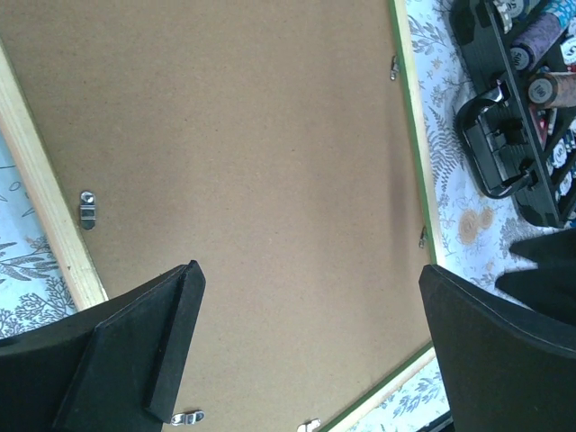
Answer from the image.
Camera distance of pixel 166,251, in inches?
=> 11 in.
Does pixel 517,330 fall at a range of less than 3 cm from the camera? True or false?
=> False.
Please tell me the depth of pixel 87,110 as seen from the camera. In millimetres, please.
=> 242 mm.
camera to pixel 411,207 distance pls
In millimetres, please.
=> 399 mm.
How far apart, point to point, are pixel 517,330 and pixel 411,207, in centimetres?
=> 33 cm.
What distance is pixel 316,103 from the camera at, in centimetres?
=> 33 cm.
